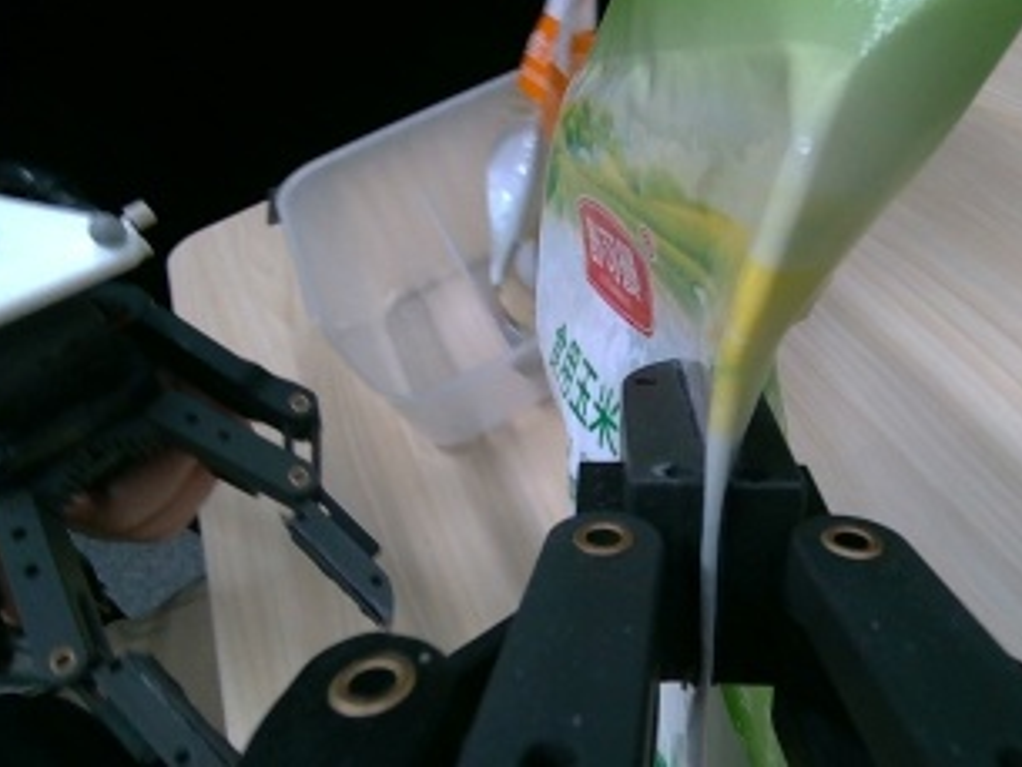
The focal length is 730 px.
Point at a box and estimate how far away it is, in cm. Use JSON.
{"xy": [383, 216], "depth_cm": 39.7}
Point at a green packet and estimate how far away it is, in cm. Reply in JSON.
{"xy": [772, 88], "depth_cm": 7.6}
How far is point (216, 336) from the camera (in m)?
0.442
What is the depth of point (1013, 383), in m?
0.315
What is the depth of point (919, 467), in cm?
29.9
